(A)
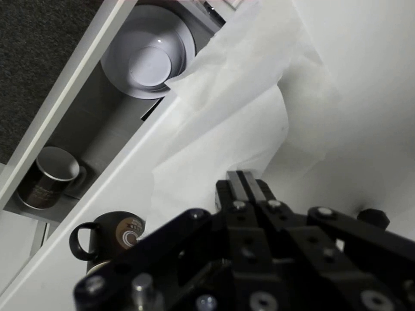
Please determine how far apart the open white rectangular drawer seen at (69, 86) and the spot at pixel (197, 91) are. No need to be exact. 0.17 metres
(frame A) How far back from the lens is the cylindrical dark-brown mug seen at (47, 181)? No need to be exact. 0.54 metres
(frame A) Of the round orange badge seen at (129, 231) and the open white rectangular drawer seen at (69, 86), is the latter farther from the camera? no
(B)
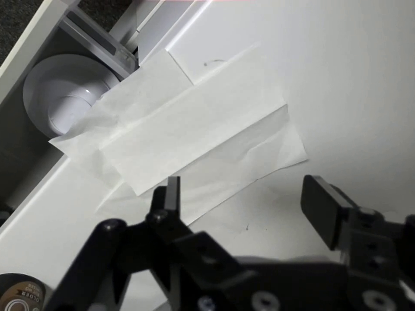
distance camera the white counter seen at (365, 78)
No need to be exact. 0.34 metres
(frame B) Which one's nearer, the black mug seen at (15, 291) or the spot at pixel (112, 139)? the spot at pixel (112, 139)
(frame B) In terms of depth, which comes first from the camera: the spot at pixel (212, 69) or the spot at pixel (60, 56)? the spot at pixel (212, 69)
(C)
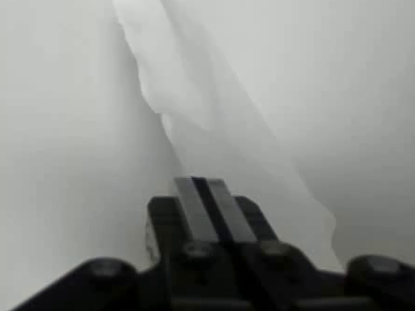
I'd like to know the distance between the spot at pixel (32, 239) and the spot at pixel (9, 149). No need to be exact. 0.09 metres
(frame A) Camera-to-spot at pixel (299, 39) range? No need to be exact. 0.35 metres
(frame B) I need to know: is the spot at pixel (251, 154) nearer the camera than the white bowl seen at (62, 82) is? yes
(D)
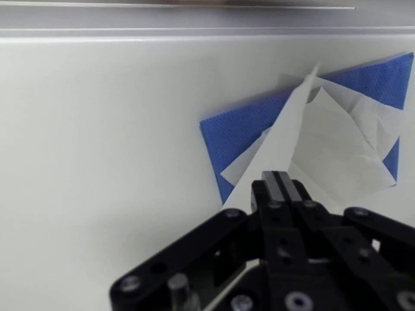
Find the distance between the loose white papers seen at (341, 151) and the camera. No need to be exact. 0.37 metres
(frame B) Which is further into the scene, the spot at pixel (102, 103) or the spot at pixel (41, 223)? the spot at pixel (41, 223)
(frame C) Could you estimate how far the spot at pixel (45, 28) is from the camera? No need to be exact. 0.31 metres
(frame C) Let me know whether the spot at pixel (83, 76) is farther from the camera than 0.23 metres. yes
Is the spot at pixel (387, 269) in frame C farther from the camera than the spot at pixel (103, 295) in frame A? yes
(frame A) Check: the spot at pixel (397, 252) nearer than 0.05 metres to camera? no
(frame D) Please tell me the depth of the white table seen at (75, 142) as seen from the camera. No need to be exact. 0.30 metres
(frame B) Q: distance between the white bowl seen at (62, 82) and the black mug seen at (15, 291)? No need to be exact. 0.30 metres
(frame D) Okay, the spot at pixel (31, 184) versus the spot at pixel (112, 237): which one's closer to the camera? the spot at pixel (31, 184)
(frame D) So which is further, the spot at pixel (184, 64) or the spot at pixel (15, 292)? the spot at pixel (15, 292)
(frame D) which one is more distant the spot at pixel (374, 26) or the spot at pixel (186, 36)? the spot at pixel (374, 26)
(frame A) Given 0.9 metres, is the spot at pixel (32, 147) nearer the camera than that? yes
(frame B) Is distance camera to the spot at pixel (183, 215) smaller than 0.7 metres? yes
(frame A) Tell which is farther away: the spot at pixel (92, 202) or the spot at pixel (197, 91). the spot at pixel (92, 202)
